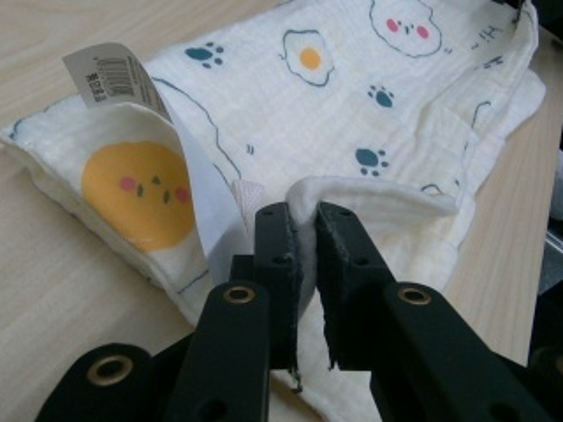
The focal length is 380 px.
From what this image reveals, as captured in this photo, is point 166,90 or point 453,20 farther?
point 453,20

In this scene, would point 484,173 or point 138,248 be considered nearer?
point 138,248

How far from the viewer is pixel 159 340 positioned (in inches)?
4.28

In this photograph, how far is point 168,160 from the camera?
103 mm

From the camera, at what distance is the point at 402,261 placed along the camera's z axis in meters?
0.143

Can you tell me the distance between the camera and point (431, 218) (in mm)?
164

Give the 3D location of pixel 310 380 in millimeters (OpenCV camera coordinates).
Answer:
(7, 43, 96)

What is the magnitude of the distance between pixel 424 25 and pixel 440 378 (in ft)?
0.808

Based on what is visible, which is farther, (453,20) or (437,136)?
(453,20)

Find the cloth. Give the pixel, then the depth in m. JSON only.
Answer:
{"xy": [336, 87], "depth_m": 0.187}

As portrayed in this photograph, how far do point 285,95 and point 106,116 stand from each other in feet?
0.283

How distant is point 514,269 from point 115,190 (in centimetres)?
16.8

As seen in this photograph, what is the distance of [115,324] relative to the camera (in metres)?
0.108

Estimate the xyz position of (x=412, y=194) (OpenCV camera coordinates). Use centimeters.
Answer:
(5.2, -0.7, 15.4)

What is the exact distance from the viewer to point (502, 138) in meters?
0.220

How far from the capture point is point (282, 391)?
0.320ft

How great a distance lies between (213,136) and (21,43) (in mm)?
87

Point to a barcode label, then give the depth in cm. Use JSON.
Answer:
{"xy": [108, 74], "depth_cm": 9.8}

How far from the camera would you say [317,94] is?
7.02 inches
